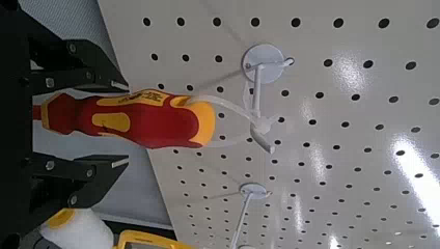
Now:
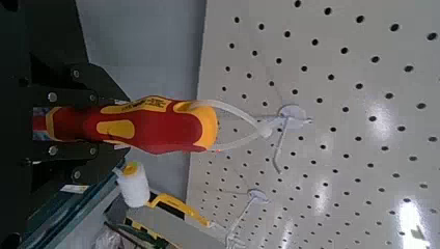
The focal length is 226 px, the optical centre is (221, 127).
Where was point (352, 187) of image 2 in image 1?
[373, 139]
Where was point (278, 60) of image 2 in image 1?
out of view
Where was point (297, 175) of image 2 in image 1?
[295, 148]
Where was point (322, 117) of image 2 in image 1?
[307, 49]
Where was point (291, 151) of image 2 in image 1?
[277, 118]
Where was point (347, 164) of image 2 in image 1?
[359, 109]
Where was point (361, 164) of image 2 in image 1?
[381, 102]
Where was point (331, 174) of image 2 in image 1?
[341, 131]
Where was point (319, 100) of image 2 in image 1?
[294, 21]
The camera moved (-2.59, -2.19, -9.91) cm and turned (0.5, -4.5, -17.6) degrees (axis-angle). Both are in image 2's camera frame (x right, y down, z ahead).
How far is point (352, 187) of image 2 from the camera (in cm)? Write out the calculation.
Same point in image 1: (373, 139)
Lens distortion: small
Without the rotation = (373, 139) rotated by (-0.5, 4.5, 17.6) degrees = (388, 193)
Parallax in x = 388 − 352 = 36 px
Pixels from centre = 388 − 221 = 167 px
Depth = (focal length × move right − pixels from centre × move ahead) ÷ parallax = (226 × (-2.59) − 167 × (-9.91)) ÷ 36 = (-585.34 − (-1654.97)) ÷ 36 = 1069.63 ÷ 36 = 29.7 cm
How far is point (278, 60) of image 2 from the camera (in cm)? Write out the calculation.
Same point in image 1: out of view, so can't triangulate
Depth by eye ≈ 25.3 cm
